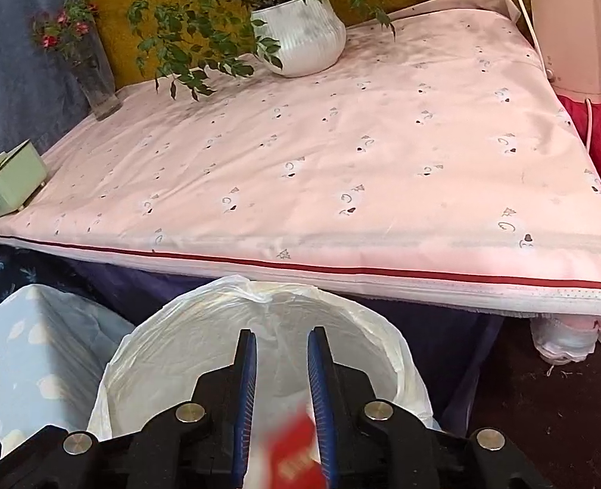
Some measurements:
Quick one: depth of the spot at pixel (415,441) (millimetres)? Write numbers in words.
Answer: sixty-seven millimetres
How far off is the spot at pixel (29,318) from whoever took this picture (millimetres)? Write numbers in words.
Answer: four hundred eight millimetres
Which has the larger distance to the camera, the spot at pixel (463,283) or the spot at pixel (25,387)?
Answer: the spot at pixel (25,387)
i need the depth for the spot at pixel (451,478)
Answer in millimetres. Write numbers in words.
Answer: sixty-four millimetres
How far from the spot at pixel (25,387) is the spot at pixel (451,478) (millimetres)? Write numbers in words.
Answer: four hundred thirty-four millimetres
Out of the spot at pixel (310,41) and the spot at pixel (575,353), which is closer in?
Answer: the spot at pixel (575,353)
